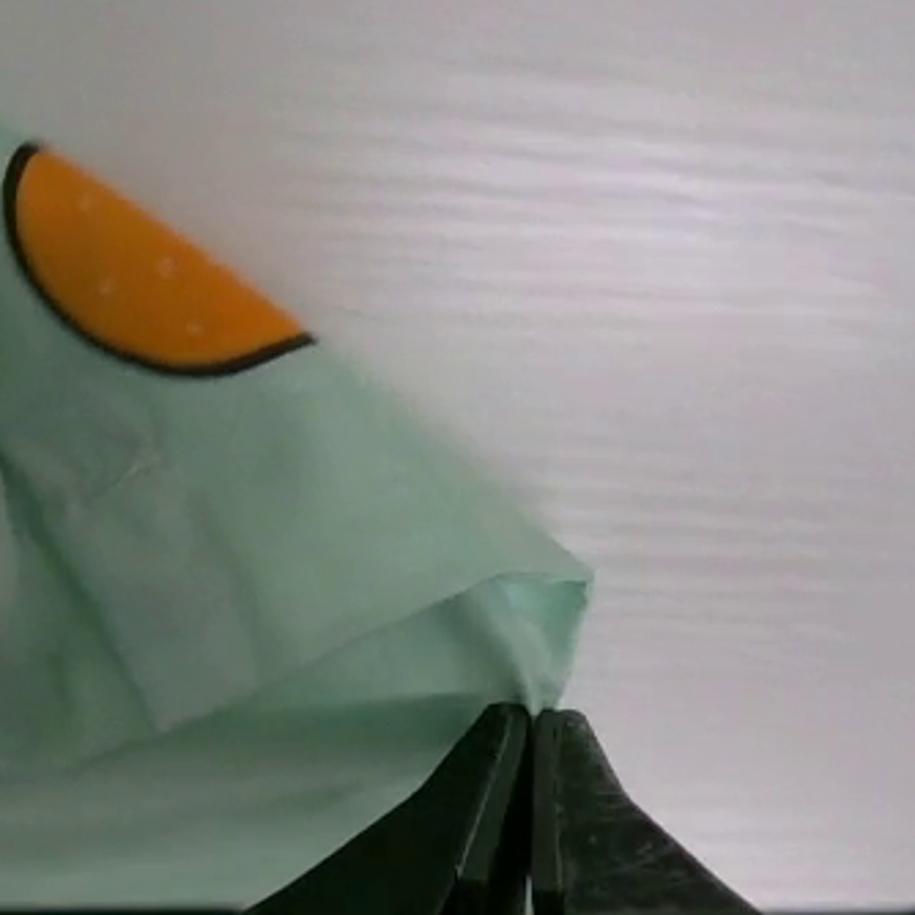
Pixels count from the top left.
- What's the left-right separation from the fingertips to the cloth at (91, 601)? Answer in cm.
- left 5.6 centimeters
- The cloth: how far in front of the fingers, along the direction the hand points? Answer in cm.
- roughly 0.7 centimeters
